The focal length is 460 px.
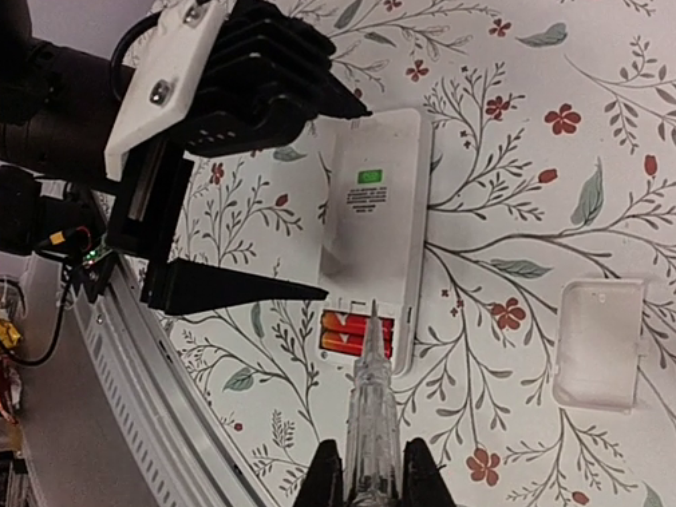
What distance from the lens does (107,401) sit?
408 mm

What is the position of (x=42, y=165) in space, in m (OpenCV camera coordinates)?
(-0.124, -0.034, 0.161)

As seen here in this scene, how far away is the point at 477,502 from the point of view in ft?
0.62

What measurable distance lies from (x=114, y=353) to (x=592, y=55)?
45.6cm

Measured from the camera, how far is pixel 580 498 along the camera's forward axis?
0.16 m

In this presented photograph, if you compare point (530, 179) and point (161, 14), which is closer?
point (161, 14)

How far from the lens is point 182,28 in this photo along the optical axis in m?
0.12

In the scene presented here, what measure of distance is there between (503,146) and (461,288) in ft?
0.24

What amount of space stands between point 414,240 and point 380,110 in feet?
0.29

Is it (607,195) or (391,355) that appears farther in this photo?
(391,355)

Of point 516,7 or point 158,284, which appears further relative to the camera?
point 516,7

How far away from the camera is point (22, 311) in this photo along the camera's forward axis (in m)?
0.65

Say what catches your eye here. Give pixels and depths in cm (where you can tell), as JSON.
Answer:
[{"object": "screwdriver", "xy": [368, 427], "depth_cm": 9.5}, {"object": "batteries", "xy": [356, 333]}]

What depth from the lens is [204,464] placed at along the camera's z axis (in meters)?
0.31

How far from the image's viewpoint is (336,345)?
235 millimetres

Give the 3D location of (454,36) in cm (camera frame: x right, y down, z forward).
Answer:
(6.6, -12.4, 23.5)

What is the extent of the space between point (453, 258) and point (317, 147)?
11.8cm

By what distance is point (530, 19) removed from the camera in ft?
0.68
